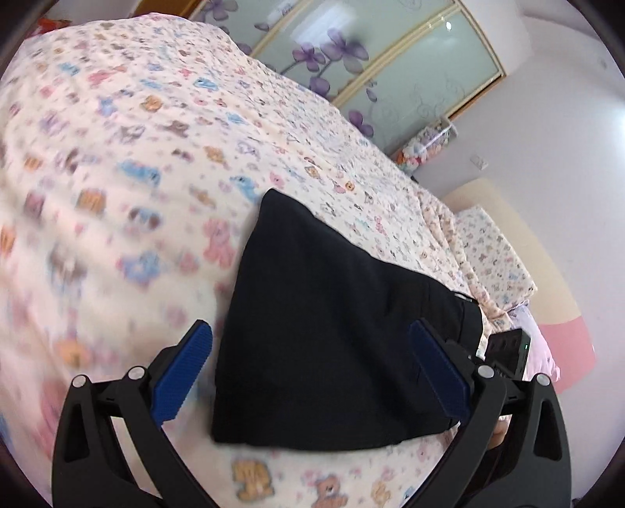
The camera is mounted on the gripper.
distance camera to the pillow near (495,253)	0.993 m
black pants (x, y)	(331,328)
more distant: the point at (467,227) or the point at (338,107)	the point at (338,107)
